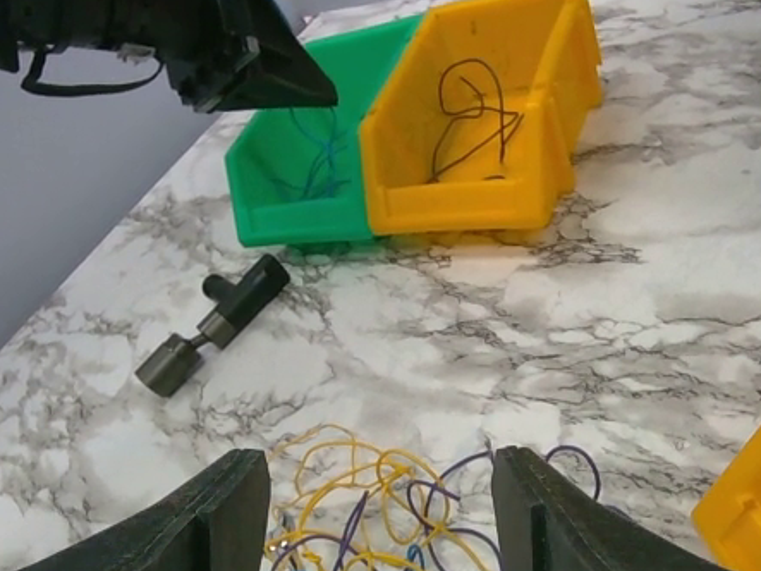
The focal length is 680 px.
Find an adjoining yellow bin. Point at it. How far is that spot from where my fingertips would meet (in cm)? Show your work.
Where the fingertips would meet: at (378, 466), depth ≈ 14.9 cm
Adjoining yellow bin: at (517, 47), depth ≈ 48.3 cm
Ahead = object depth - fingertip depth = 48.3 - 14.9 = 33.4 cm
Right of the fingertips ≈ 8.6 cm
Down from the fingertips ≈ -25.7 cm
Distance = √(ahead² + right² + down²) = √(33.4² + 8.6² + (-25.7)²) = 43.0 cm
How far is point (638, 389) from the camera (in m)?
0.327
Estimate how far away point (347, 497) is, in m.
0.362
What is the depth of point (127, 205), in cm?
76.6
